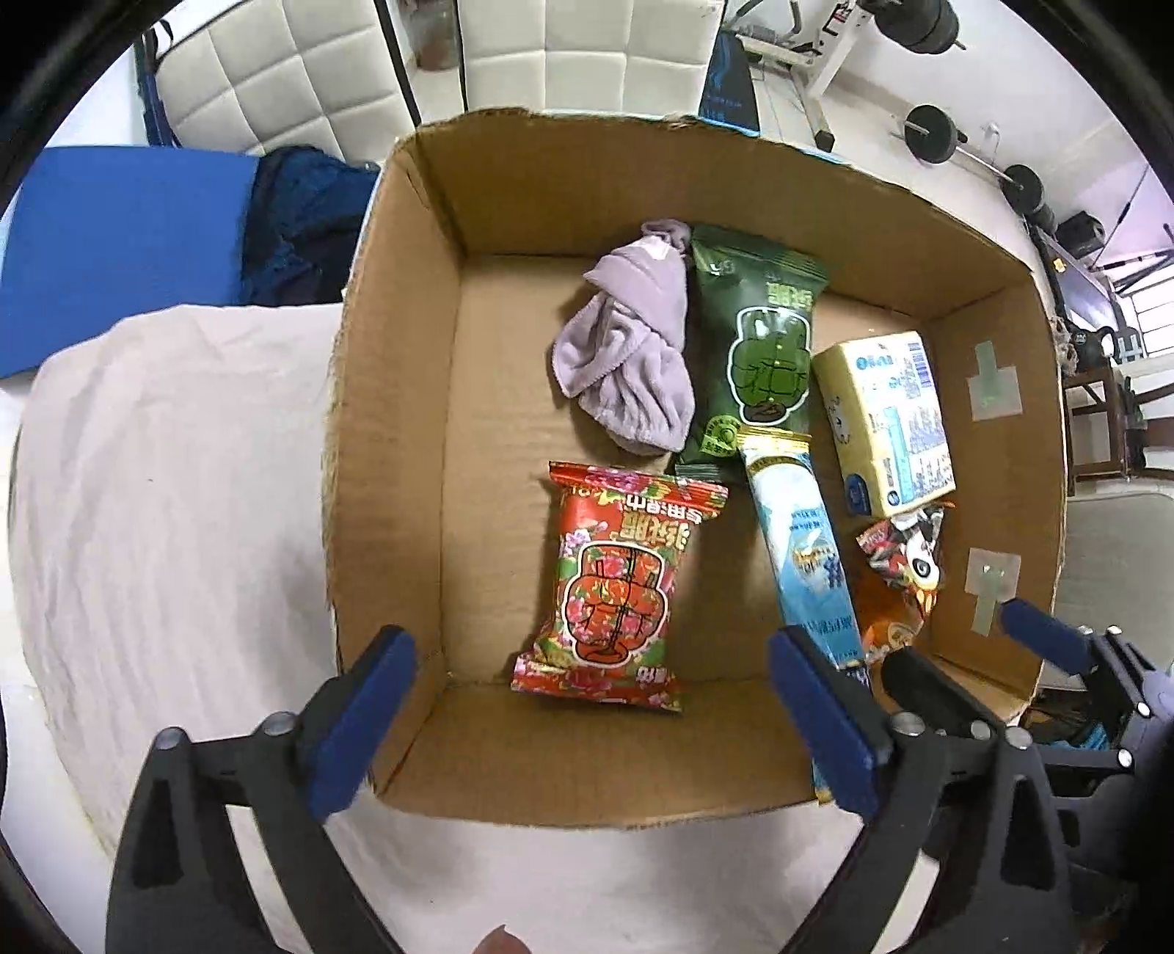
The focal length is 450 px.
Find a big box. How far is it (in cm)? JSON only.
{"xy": [397, 412], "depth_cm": 16.1}
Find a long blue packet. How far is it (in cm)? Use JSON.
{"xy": [804, 544], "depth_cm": 16.7}
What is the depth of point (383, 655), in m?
0.098
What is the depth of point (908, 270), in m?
0.189
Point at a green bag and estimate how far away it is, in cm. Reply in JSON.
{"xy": [764, 353], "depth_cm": 18.9}
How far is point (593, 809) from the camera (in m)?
0.137
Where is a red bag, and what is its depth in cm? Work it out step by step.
Location: (617, 588)
Edges: (597, 702), (639, 474)
Size in the image = √((639 − 597)² + (702 − 474)²) = 232 px
Actual size ≈ 10.6 cm
Distance from the camera = focal length × actual size ÷ size in the image = 450 × 10.6 ÷ 232 = 20.6 cm
